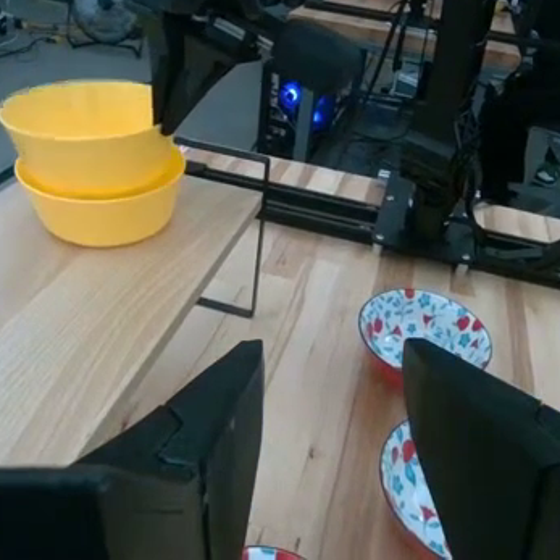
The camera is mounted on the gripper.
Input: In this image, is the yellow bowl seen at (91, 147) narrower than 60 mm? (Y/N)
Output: N
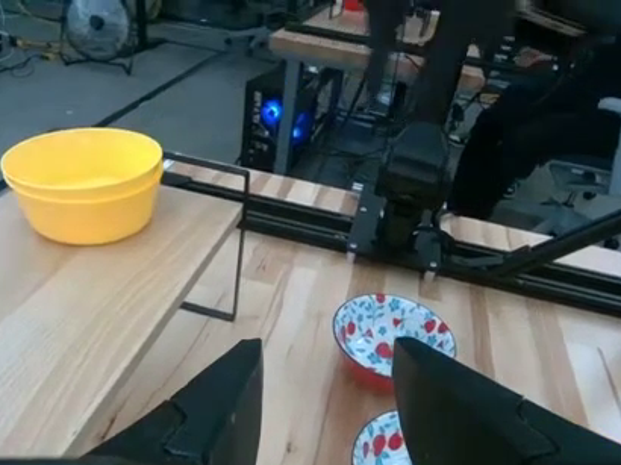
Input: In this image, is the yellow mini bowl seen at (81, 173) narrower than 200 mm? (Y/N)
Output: Y
